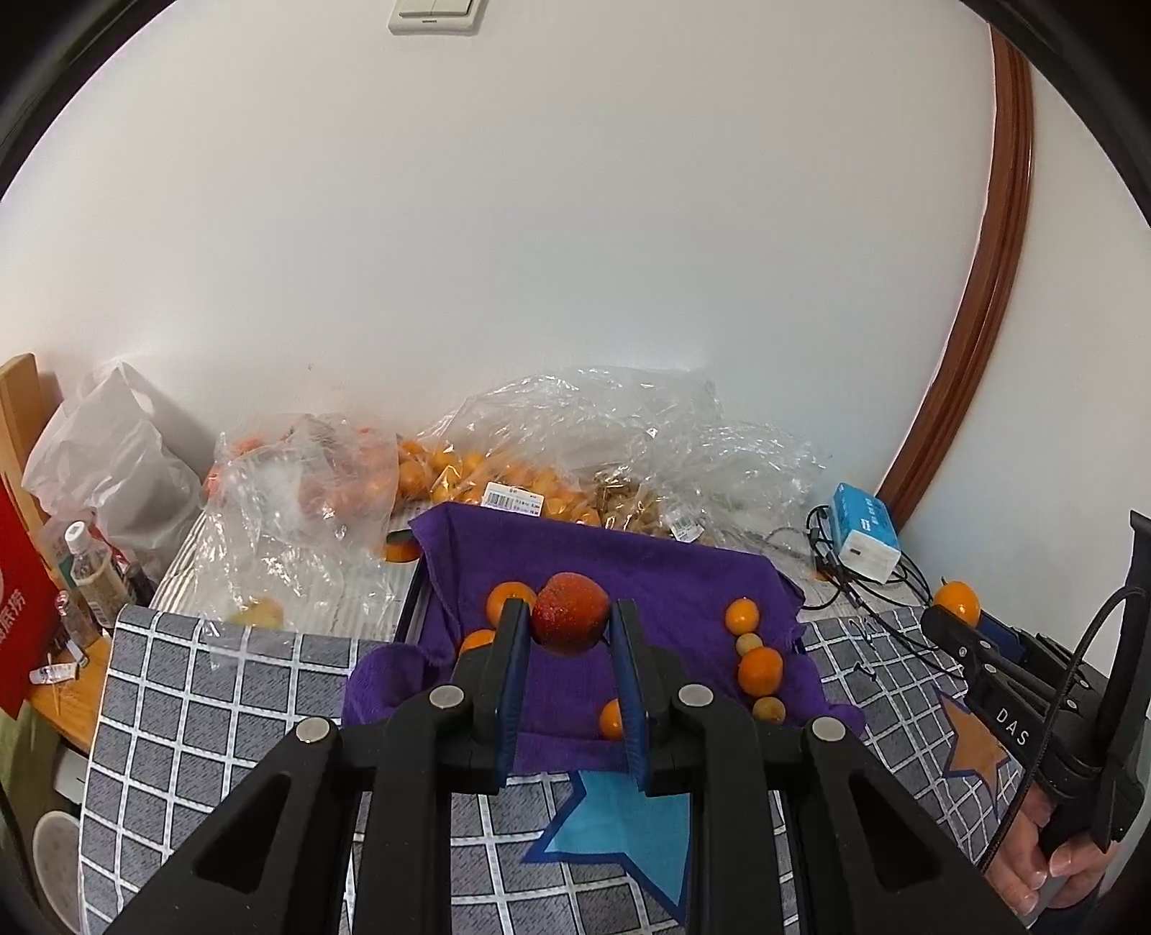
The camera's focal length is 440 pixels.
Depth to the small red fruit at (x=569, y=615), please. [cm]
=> I'd say 11.1 cm.
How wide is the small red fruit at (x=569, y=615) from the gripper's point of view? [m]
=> About 0.019 m.
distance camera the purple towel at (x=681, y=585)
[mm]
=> 404 mm, roughly.
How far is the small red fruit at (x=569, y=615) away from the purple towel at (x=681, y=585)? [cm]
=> approx 31.5 cm
